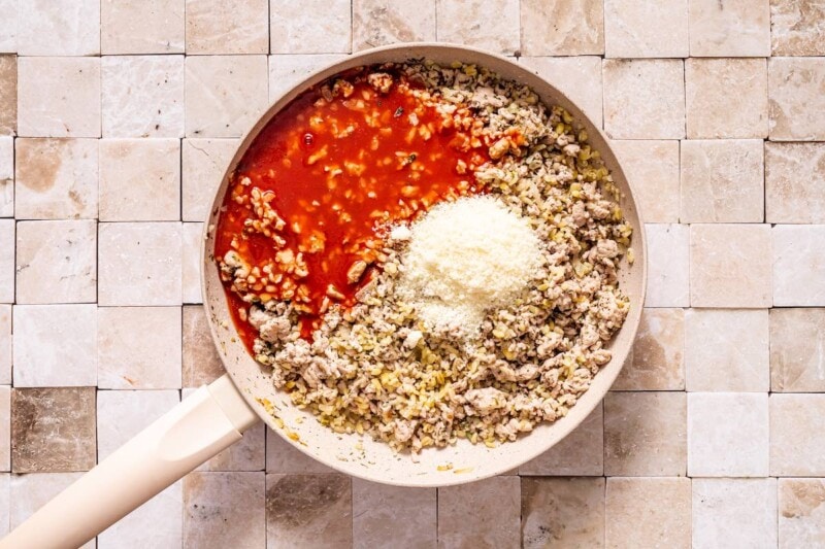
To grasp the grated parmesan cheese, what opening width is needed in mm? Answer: approximately 83 millimetres
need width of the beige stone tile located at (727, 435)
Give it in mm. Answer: approximately 56 millimetres
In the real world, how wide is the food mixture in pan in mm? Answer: approximately 254 millimetres
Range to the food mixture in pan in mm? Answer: approximately 661 millimetres
